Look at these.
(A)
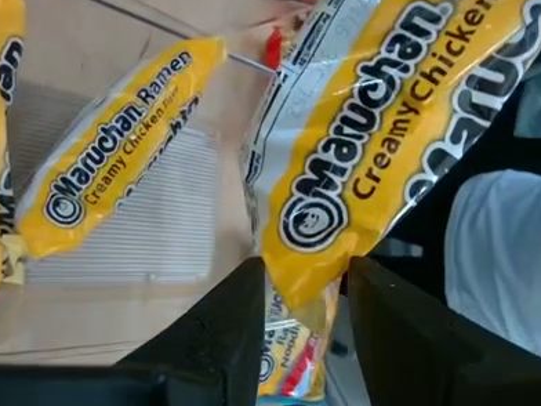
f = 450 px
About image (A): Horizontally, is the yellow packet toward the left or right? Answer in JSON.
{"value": "left"}
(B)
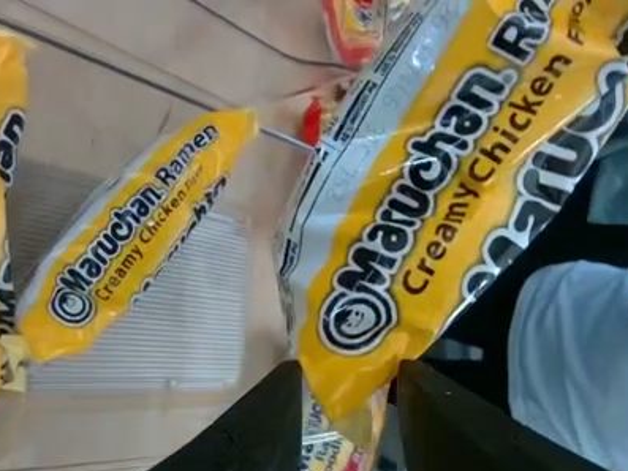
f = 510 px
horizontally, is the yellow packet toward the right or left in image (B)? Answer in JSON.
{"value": "left"}
